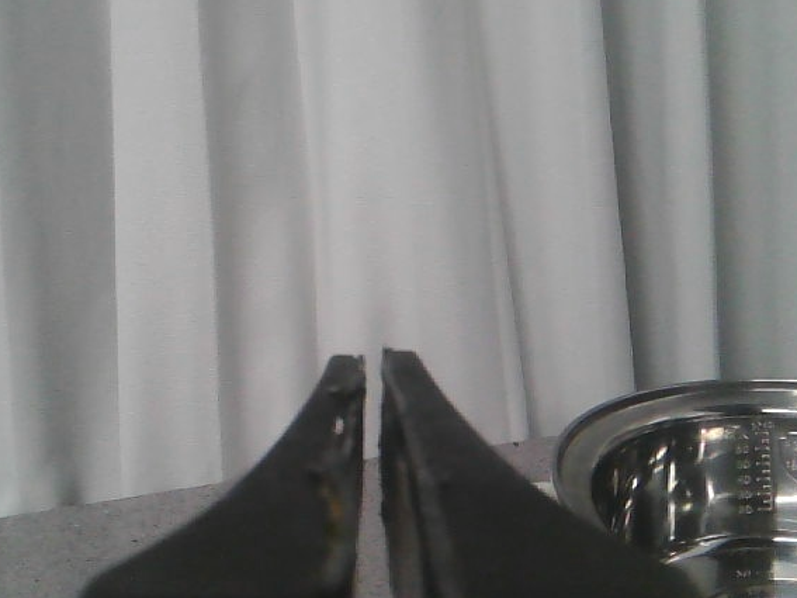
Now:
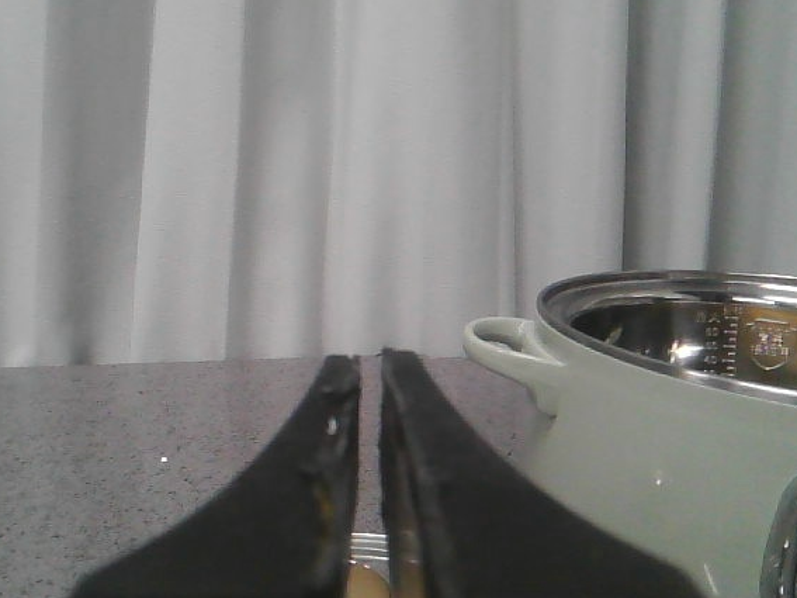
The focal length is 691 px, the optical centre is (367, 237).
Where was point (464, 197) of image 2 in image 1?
[457, 281]
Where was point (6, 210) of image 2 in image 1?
out of view
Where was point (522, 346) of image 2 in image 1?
hidden
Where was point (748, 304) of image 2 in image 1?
[779, 416]
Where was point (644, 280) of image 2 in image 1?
[662, 399]
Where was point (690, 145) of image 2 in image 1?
[687, 199]
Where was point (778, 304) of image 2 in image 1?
out of view
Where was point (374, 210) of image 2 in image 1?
[364, 305]
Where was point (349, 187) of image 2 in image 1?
[335, 284]
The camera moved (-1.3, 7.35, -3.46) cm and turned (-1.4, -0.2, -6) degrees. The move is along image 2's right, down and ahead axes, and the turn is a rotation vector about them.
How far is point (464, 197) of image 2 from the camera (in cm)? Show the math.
Same point in image 1: (457, 281)
Lens distortion: small
With the camera's turn undone = (457, 281) rotated by (1.4, 0.2, 6) degrees = (455, 273)
Shift in y = 273 - 197 = 76 px
Pixels from centre = 273 - 237 = 36 px
Depth = (focal length · move down - pixels from centre · move ahead) / shift = (691 · 7.35 - 36 · (-3.46)) / 76 = (5078.85 - (-124.56)) / 76 = 5203.41 / 76 = 68.5 cm
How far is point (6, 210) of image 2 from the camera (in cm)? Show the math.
Same point in image 1: out of view, so can't triangulate
Depth by eye ≈ 63.9 cm
